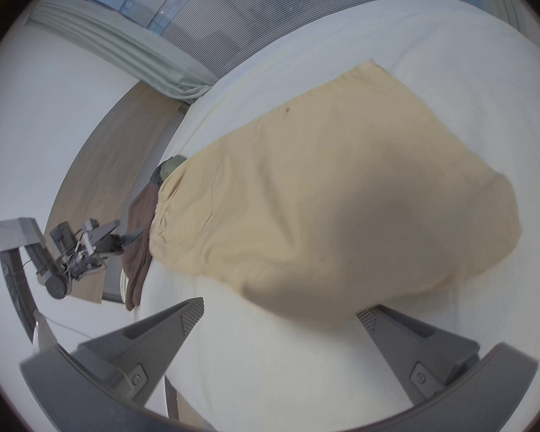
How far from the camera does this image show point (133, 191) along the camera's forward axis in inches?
30.59

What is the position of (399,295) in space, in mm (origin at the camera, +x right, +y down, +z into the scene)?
(79, 49, 75)

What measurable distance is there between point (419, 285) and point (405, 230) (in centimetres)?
3.6

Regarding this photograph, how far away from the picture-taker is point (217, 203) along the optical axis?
20.6cm

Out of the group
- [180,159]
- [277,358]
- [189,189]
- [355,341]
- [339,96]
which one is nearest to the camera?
[355,341]

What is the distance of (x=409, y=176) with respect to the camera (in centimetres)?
9.2

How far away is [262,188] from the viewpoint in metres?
0.172

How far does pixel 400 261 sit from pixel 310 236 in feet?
0.227

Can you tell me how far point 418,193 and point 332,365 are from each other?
5.24 inches

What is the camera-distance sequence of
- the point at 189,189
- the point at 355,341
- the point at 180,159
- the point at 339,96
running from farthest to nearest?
the point at 180,159
the point at 189,189
the point at 339,96
the point at 355,341

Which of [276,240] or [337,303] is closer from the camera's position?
[337,303]

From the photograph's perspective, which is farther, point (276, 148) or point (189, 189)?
point (189, 189)

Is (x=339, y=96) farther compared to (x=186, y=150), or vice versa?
(x=186, y=150)

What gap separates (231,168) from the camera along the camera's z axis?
208 millimetres

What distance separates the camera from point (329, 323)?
96mm

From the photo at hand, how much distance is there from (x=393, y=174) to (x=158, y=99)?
1448 mm

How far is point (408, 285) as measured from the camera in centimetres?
7.4

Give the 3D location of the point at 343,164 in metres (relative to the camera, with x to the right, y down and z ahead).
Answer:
(0.064, -0.045, 0.131)

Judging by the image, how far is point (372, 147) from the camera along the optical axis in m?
0.118

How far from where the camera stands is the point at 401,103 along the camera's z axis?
0.108 m

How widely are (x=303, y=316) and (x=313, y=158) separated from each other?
142 millimetres

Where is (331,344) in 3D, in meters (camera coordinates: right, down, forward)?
(0.042, 0.088, 0.089)

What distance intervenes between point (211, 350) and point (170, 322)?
0.481 ft
